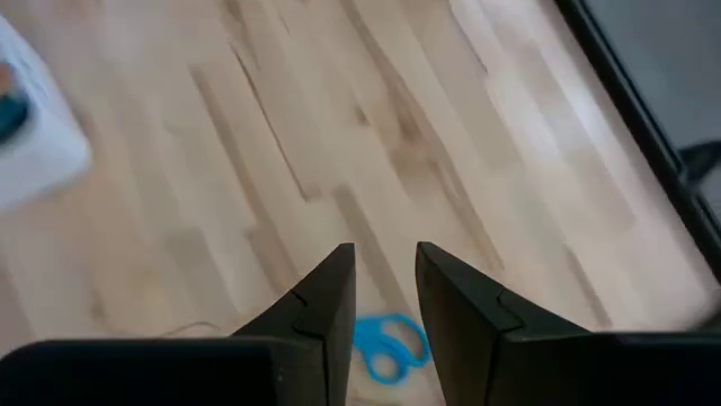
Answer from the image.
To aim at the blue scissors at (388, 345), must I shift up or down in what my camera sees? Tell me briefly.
I'd say down.
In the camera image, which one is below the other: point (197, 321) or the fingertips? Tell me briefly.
In the camera image, point (197, 321) is below the fingertips.
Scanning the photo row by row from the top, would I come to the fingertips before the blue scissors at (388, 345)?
Yes.
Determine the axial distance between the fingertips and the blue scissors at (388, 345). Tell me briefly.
15.9 cm ahead.
